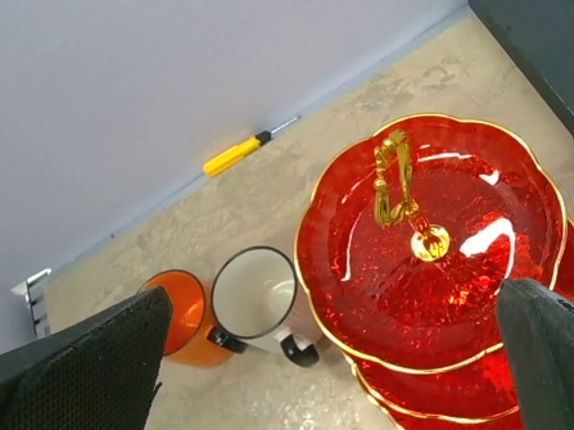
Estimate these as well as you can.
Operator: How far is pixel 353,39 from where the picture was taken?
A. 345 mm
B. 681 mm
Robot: B
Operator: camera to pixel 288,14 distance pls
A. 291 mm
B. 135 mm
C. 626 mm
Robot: C
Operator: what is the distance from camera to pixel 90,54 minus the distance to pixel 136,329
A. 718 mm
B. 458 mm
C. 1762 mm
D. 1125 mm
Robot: B
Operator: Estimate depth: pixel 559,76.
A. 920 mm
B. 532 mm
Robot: B
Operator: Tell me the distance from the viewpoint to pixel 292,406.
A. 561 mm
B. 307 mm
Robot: A
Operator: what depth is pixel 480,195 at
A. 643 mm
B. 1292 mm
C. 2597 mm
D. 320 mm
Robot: D
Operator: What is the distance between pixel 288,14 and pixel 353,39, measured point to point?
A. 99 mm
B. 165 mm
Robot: A
